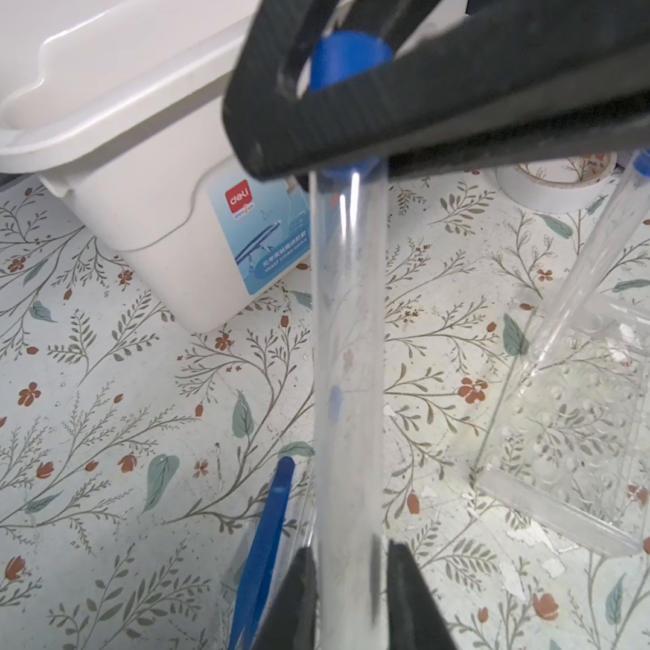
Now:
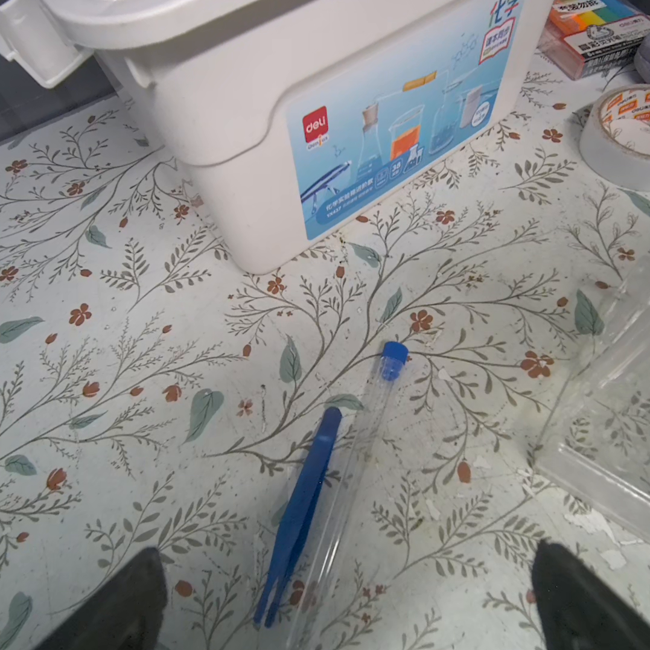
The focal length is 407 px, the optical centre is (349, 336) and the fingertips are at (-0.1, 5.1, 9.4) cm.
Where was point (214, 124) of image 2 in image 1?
[136, 214]
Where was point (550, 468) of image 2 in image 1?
[491, 488]
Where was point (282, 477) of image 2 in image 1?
[241, 534]
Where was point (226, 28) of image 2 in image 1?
[133, 137]
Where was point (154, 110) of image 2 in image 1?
[75, 210]
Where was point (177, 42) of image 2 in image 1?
[86, 157]
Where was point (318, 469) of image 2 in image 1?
[275, 521]
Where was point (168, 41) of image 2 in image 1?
[77, 159]
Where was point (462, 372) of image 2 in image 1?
[405, 406]
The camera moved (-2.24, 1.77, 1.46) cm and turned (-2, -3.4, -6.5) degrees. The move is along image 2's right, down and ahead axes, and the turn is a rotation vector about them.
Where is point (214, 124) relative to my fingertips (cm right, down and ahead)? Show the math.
In image 1: (136, 214)
Lens distortion: small, but non-square pixels can throw off triangulation
Depth by eye ≈ 18.4 cm
Right of the camera ≈ -6.1 cm
Down from the camera ≈ -9.0 cm
From the fingertips = (right, down, depth) − fingertips = (-6.1, -9.0, 18.4) − (-0.1, 5.1, 9.4) = (-6.0, -14.1, 9.0) cm
If I closed now, would that point be between the fingertips? no
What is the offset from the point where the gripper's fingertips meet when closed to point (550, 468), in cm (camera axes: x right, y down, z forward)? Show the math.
In image 1: (491, 488)
Lens distortion: small
Without the rotation = (491, 488) rotated by (2, 3.4, 6.5) degrees = (499, 492)
Disparity in x = 499 − 550 = -51 px
Pixels from centre = 499 − 349 = 150 px
Depth = (focal length × move right − pixels from centre × move ahead) ÷ disparity = (407 × (-2.24) − 150 × 1.46) ÷ (-51) = (-911.68 − 219) ÷ (-51) = -1130.68 ÷ (-51) = 22.2 cm
Right of the camera ≈ 11.0 cm
Down from the camera ≈ 6.8 cm
From the fingertips = (right, down, depth) − fingertips = (11.0, 6.8, 22.2) − (-0.1, 5.1, 9.4) = (11.1, 1.7, 12.8) cm
If I closed now, would that point be between the fingertips? no
